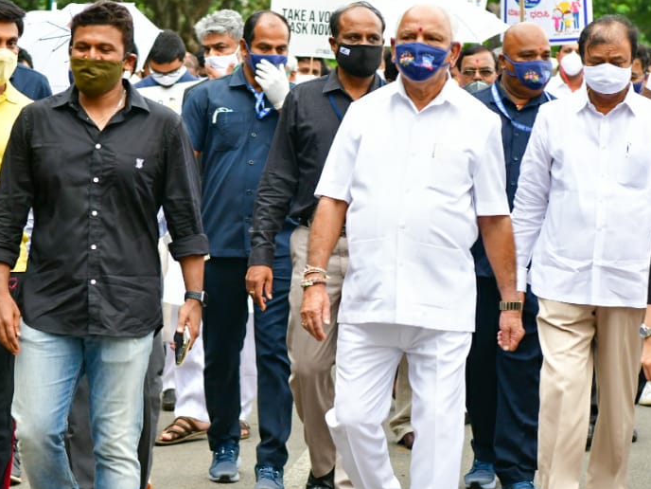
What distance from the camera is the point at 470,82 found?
11724 millimetres

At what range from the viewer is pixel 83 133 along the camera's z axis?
19.2 ft

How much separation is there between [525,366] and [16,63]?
289 centimetres

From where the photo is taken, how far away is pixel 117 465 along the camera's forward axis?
19.0ft

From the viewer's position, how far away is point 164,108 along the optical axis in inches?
238

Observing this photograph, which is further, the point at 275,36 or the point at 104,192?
the point at 275,36

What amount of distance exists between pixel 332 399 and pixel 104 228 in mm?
1904

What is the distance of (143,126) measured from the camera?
19.5 feet

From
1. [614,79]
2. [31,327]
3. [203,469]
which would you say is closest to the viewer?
[31,327]

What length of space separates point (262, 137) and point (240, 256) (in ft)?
2.00

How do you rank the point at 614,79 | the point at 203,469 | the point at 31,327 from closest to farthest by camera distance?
the point at 31,327
the point at 614,79
the point at 203,469

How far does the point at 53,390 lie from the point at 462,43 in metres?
7.62

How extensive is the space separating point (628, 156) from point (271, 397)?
2036 mm

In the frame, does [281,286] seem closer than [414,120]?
No

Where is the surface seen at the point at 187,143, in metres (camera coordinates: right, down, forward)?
(-0.51, -0.37, 6.03)

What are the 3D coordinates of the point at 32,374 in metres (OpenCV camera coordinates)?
(-1.04, 0.46, 5.79)

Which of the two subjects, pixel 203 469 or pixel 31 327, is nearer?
pixel 31 327

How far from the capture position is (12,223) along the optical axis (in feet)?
19.2

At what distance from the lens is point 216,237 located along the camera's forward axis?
8.14 m

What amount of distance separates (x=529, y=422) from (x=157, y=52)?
3.82 m

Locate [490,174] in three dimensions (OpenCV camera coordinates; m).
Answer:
(0.64, -0.27, 6.38)

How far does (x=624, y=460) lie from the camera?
709 centimetres

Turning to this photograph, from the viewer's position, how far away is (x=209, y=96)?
27.2ft
